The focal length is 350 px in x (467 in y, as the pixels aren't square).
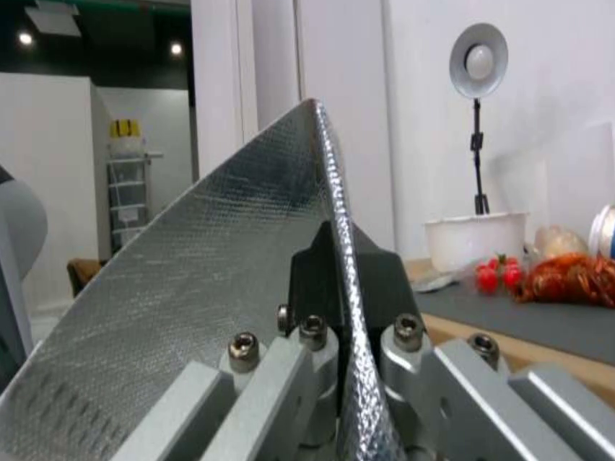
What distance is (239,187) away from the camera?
0.575 ft

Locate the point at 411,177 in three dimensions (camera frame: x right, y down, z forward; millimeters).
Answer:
(428, -161, 1430)

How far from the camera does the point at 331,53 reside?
1.419m

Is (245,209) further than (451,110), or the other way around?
(451,110)

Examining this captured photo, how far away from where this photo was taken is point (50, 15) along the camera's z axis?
13.202 ft

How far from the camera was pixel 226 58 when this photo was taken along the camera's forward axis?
1.229 m

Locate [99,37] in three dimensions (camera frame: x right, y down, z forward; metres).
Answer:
(-2.734, -1.909, 4.625)

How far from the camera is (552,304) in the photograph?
1.427 ft

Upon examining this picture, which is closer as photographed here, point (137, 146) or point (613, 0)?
point (613, 0)

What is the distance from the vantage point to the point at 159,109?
16.981ft

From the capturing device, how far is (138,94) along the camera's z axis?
5.064 m

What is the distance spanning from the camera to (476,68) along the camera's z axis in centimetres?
77.8

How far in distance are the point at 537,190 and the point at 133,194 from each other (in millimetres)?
3415

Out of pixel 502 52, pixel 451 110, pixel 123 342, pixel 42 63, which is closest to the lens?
pixel 123 342

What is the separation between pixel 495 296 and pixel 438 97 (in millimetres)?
896

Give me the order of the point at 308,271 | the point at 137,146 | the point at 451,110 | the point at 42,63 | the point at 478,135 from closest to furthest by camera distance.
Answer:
1. the point at 308,271
2. the point at 478,135
3. the point at 451,110
4. the point at 137,146
5. the point at 42,63

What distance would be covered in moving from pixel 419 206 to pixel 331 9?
69.6 centimetres

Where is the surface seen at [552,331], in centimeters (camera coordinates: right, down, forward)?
(24.3, 7.5, 34.2)

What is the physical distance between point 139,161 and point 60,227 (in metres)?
0.907

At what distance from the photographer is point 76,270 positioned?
7.318 ft

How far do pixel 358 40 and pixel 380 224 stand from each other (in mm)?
584

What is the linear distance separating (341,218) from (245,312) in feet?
0.265
